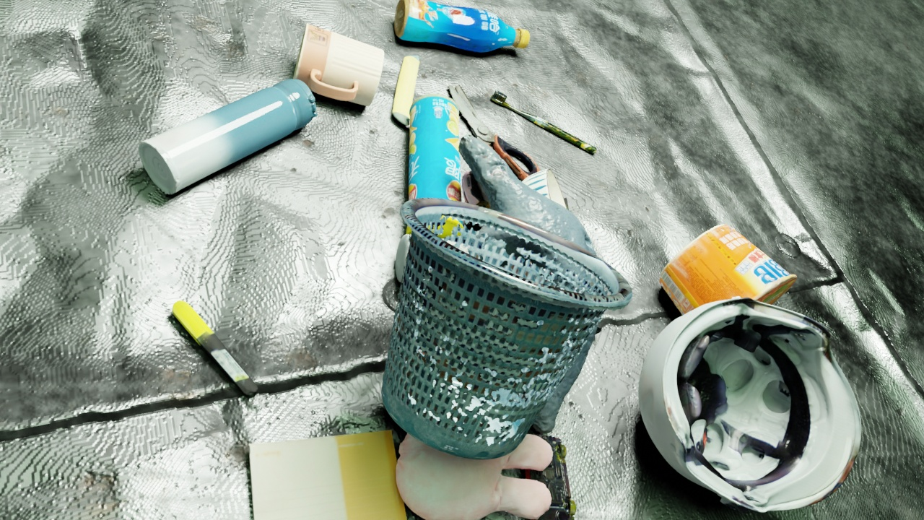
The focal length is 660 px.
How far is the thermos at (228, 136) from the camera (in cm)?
78.7
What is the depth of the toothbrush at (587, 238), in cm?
89.7
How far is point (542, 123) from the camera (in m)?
1.024
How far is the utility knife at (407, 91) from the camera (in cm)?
96.4
